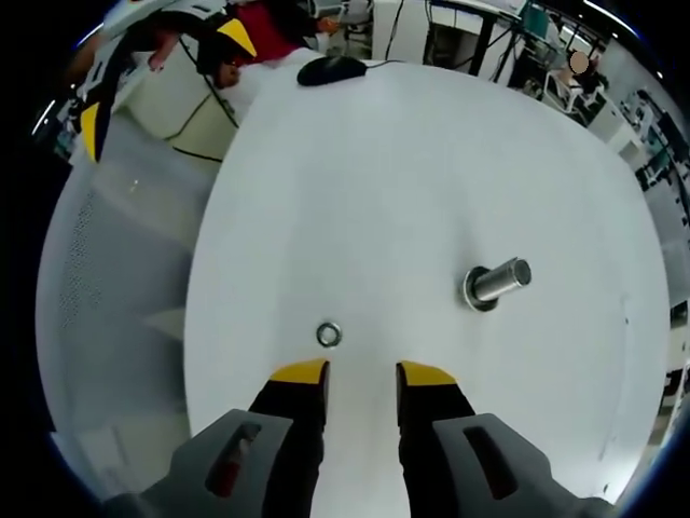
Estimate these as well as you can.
- The bolt located at [495, 284] and the washer located at [330, 335]: which is further from the camera?
- the washer
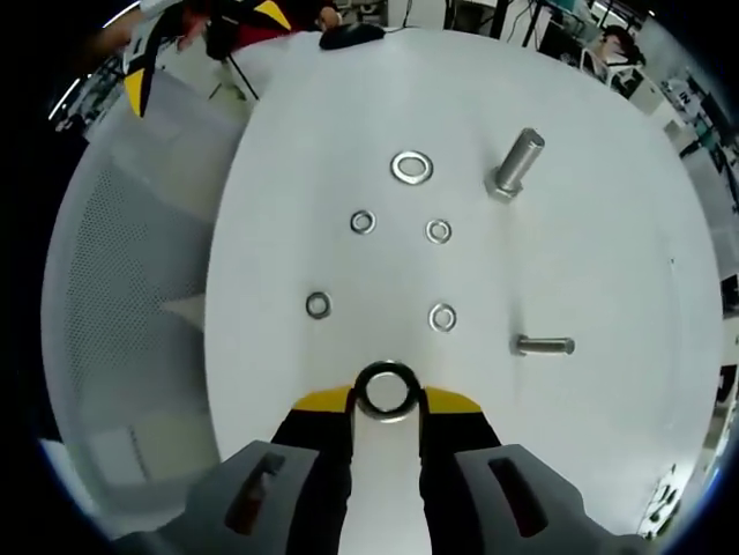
- The large bolt located at [514, 164] and the spot at [537, 137]: which is further from the camera?
- the large bolt located at [514, 164]
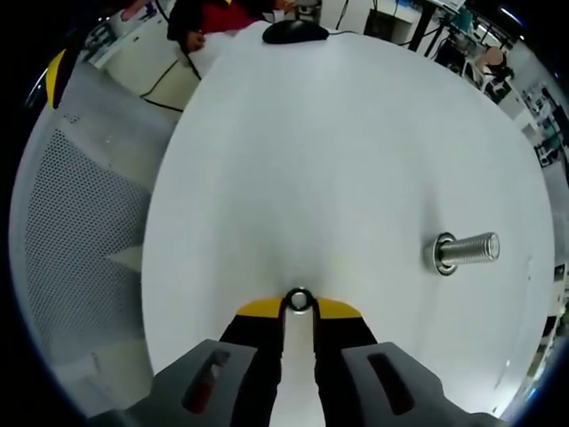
- The washer located at [300, 299] and the spot at [311, 126]: which is further from the camera?
- the spot at [311, 126]
